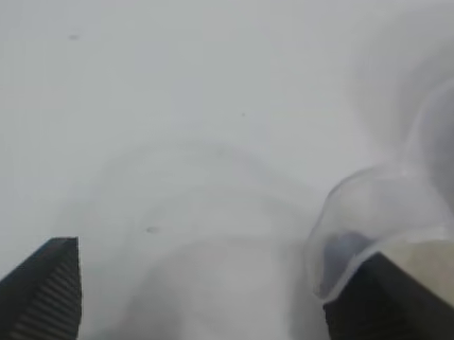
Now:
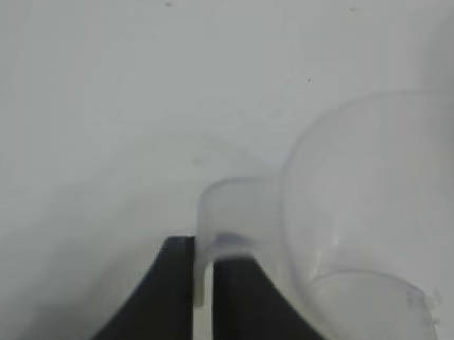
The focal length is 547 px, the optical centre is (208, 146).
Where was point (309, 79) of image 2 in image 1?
[252, 122]
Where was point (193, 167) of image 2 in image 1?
[146, 233]
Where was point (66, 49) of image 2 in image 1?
out of view
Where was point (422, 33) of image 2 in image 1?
[350, 70]
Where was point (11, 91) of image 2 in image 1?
out of view
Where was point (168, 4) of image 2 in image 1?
[75, 39]
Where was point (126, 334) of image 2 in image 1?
on the gripper
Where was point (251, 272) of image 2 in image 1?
on the gripper
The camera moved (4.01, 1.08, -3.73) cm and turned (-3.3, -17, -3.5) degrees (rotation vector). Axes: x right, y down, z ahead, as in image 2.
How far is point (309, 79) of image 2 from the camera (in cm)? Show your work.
In image 1: (252, 122)
Lens distortion: small
Corrected for the turn = (252, 122) rotated by (3.3, 17, 3.5) degrees = (428, 95)
Disparity in x = 428 - 309 = 119 px
Pixels from centre = 428 - 208 = 220 px
Depth = (focal length · move right - pixels from centre · move ahead) / disparity = (547 · 4.01 - 220 · (-3.73)) / 119 = (2193.47 - (-820.6)) / 119 = 3014.07 / 119 = 25.3 cm
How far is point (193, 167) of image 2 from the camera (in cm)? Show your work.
In image 1: (146, 233)
Lens distortion: small
Corrected for the turn = (146, 233) rotated by (3.3, 17, 3.5) degrees = (305, 202)
Disparity in x = 305 - 193 = 112 px
Pixels from centre = 305 - 208 = 97 px
Depth = (focal length · move right - pixels from centre · move ahead) / disparity = (547 · 4.01 - 97 · (-3.73)) / 112 = (2193.47 - (-361.81)) / 112 = 2555.28 / 112 = 22.8 cm
